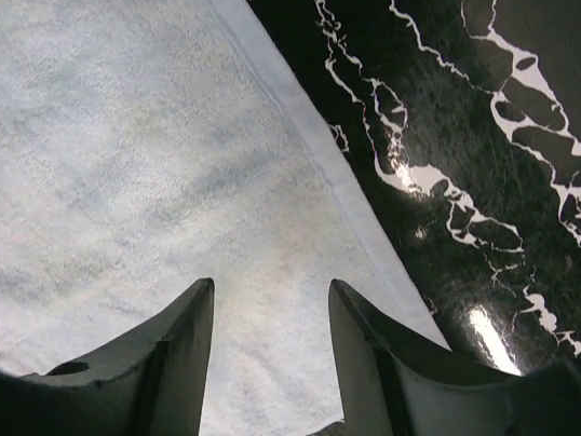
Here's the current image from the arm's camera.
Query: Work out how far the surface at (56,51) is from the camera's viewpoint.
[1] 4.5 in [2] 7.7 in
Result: [2] 7.7 in
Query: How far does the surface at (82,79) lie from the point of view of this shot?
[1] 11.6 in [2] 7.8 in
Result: [2] 7.8 in
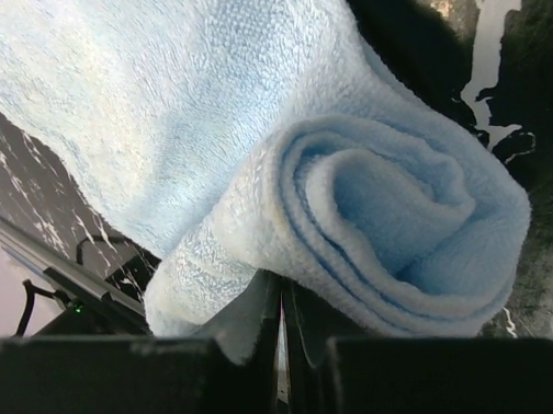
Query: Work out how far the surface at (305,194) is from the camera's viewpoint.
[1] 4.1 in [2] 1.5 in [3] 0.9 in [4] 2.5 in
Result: [1] 4.1 in
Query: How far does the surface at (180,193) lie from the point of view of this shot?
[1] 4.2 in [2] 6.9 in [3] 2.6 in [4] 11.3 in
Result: [2] 6.9 in
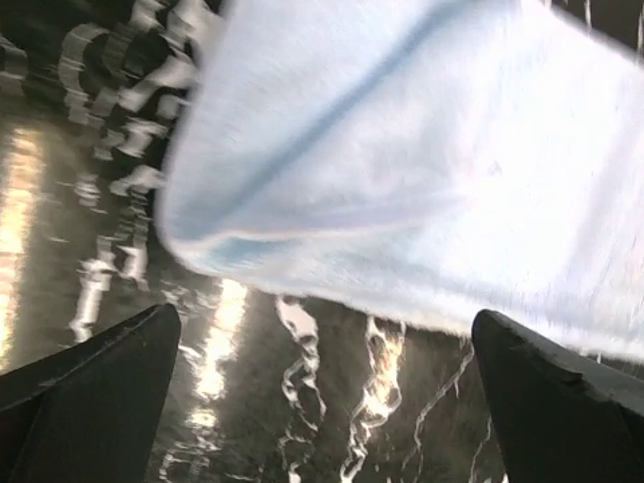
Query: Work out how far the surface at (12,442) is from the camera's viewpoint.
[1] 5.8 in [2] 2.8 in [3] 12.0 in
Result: [2] 2.8 in
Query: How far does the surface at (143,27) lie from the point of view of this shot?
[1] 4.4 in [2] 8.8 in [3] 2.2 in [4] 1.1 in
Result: [2] 8.8 in
